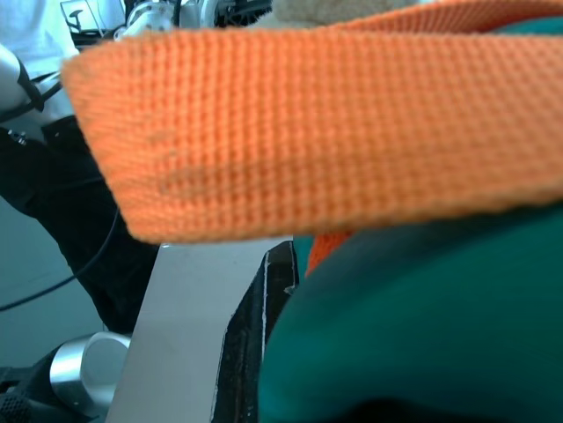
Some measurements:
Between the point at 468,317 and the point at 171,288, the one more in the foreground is the point at 468,317.
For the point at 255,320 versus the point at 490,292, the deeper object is the point at 255,320.
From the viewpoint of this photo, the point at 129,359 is 285mm away.
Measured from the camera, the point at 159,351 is 286mm away.
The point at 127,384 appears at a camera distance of 268mm.
